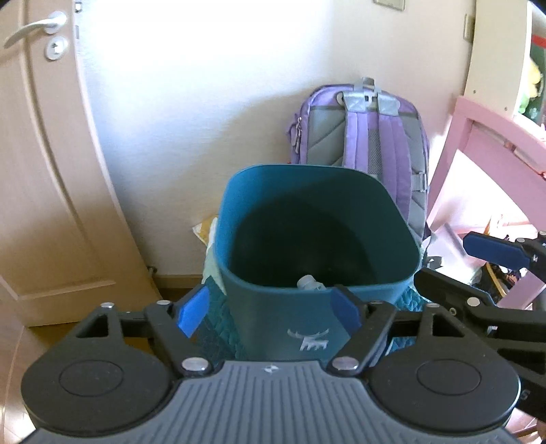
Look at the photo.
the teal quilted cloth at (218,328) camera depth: 18.6 inches.
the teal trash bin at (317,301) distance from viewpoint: 8.6 inches.
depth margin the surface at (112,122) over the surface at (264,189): 5.0 inches.
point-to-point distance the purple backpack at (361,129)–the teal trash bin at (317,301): 15.8 inches.
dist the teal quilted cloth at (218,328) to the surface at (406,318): 17.7 inches.
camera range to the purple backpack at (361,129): 19.0 inches.
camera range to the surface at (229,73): 19.5 inches.
